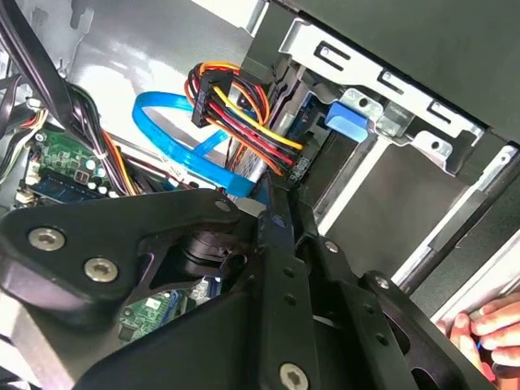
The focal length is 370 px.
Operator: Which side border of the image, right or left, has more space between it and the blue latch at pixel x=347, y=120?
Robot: left
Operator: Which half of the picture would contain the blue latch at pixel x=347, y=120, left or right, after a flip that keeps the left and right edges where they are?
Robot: right
